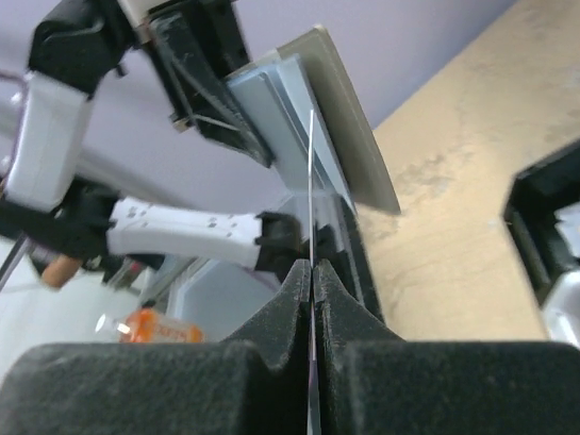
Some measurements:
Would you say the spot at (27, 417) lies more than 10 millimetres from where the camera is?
yep

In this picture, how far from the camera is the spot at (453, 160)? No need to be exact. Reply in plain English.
589 millimetres, roughly.

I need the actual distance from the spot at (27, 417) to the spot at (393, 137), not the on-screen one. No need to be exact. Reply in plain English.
The distance is about 741 millimetres.

